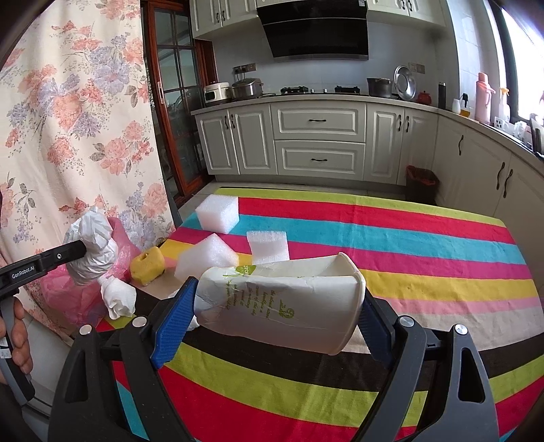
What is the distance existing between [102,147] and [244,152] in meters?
1.466

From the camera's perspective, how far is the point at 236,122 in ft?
5.381

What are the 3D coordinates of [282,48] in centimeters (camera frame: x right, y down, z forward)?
(8.3, -163.4, 143.5)

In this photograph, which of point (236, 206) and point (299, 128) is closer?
point (236, 206)

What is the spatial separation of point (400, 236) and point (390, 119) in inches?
53.04

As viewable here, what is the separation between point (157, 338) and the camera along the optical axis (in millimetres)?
64

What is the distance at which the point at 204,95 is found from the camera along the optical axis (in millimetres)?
1689

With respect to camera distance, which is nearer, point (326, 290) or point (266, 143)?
point (326, 290)

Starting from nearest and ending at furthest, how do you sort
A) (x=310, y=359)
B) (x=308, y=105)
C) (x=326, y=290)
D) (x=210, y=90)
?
(x=326, y=290) → (x=310, y=359) → (x=308, y=105) → (x=210, y=90)

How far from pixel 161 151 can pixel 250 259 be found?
1.929m

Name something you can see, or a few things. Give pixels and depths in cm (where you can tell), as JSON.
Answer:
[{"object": "pink bin bag", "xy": [68, 296]}, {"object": "crumpled tissue", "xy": [119, 299], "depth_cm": 22.9}, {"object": "crushed white paper cup", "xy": [306, 289], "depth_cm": 9.7}, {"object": "yellow sponge", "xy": [148, 265], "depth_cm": 30.3}, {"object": "floral curtain", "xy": [68, 119]}]

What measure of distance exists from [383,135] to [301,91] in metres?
0.764

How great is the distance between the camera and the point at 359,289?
0.094 metres

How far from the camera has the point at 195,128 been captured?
6.590ft

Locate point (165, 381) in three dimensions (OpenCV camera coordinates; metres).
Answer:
(-0.131, 0.191, 0.176)

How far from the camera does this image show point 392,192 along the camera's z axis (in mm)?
1541

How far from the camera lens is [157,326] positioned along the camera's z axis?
69 mm

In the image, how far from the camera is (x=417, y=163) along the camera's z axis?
1316mm
